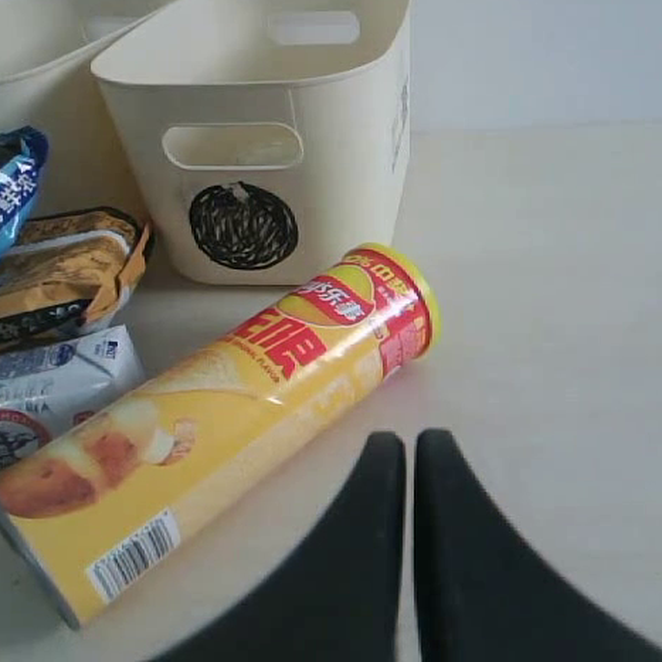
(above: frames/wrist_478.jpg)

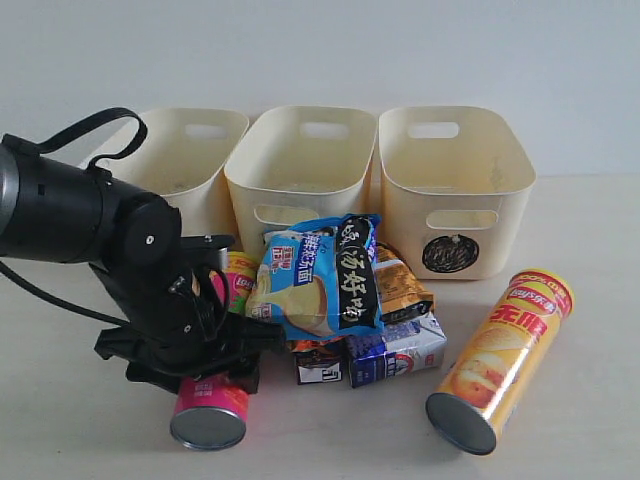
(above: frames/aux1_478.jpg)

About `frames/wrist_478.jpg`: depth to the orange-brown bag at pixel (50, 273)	363 mm.
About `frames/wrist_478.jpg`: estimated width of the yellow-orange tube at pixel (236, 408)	61 mm.
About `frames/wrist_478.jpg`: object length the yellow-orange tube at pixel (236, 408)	207 mm.
